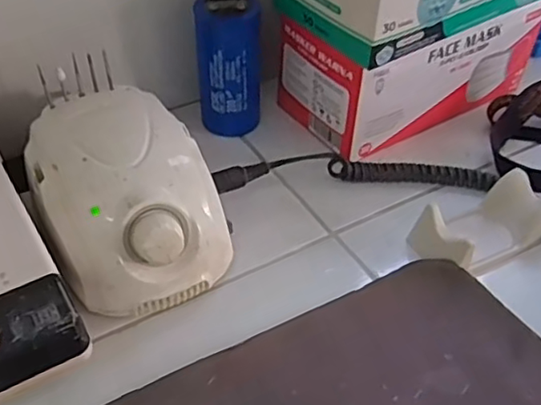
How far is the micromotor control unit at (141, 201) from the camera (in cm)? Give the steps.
Opposite edges: (70, 94), (158, 311)
Physical span ≈ 15.0 cm
Span in the image = √((158 − 70)² + (311 − 94)²) = 234 px
Focal length ≈ 600 px
Depth = focal length × physical span ÷ span in the image = 600 × 15.0 ÷ 234 = 38.5 cm
